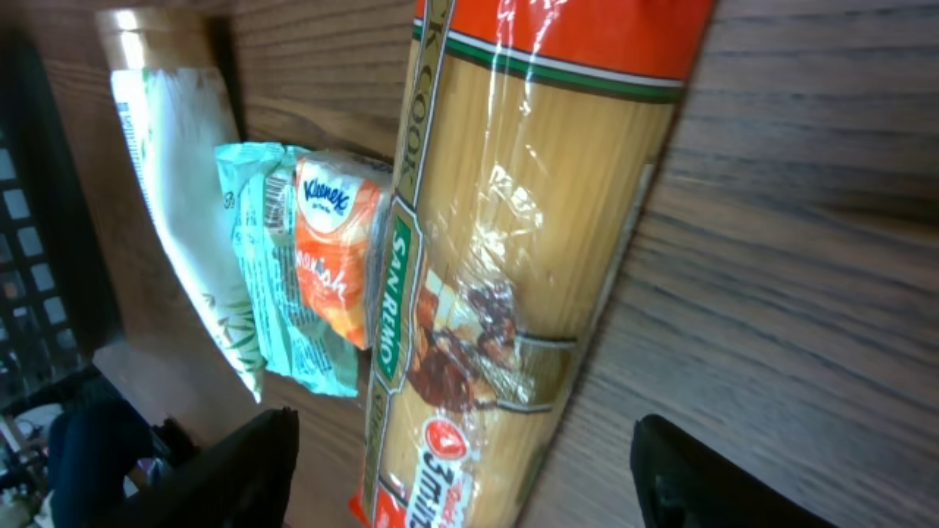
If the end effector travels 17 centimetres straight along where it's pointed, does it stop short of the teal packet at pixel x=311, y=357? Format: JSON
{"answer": false}
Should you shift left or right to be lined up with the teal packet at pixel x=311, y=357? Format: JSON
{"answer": "left"}
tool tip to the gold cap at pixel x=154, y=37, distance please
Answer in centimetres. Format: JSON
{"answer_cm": 23.5}
